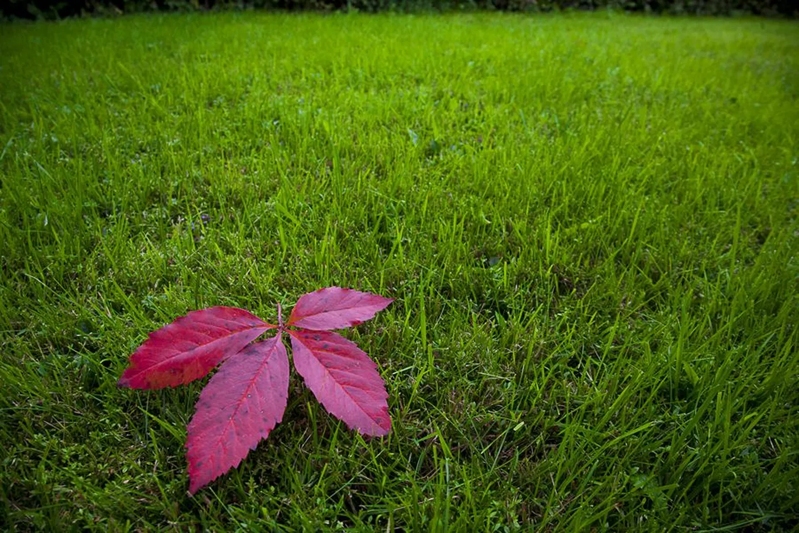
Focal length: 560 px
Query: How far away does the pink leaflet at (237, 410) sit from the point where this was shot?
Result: Depth: 26.7 cm.
